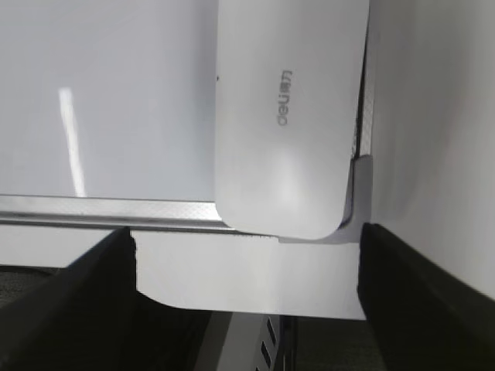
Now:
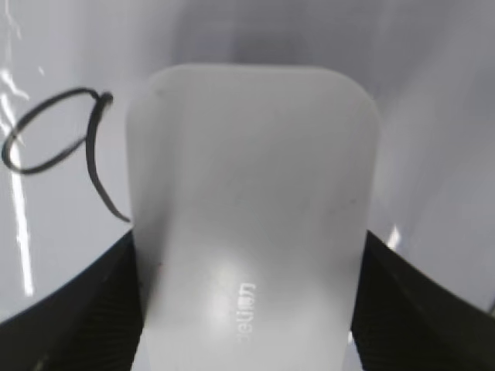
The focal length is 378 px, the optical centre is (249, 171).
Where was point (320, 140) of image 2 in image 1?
out of view
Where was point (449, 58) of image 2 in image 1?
out of view
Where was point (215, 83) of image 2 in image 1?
out of view
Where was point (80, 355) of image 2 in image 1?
on the gripper
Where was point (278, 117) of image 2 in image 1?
out of view
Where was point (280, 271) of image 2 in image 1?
out of view
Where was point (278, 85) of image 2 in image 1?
out of view
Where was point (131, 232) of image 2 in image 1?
on the gripper
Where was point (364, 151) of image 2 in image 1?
out of view
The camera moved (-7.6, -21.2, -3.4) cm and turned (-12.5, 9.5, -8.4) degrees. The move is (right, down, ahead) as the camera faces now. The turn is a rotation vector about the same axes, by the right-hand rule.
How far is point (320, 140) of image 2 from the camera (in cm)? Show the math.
Same point in image 1: out of view, so can't triangulate
Estimated depth ≈ 9.2 cm
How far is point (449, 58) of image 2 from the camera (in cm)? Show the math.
Same point in image 1: out of view, so can't triangulate
Estimated depth ≈ 13.6 cm
